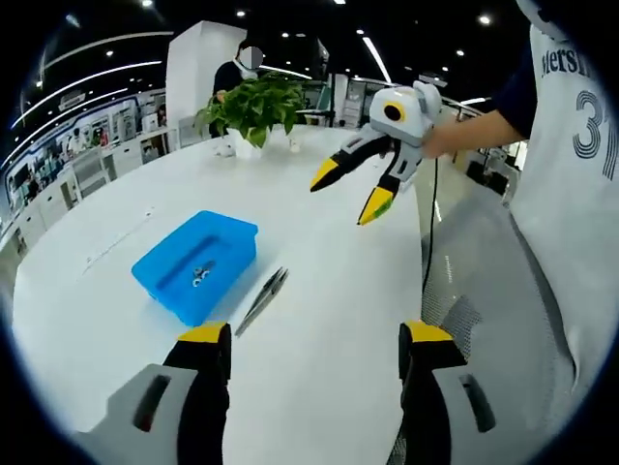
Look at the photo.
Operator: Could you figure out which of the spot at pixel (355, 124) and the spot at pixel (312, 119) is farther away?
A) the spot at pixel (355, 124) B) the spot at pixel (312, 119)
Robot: A) the spot at pixel (355, 124)
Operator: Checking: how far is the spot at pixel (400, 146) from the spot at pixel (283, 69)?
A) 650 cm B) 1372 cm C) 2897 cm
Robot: A) 650 cm
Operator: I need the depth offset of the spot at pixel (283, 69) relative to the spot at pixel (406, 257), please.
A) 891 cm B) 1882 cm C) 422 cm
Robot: C) 422 cm
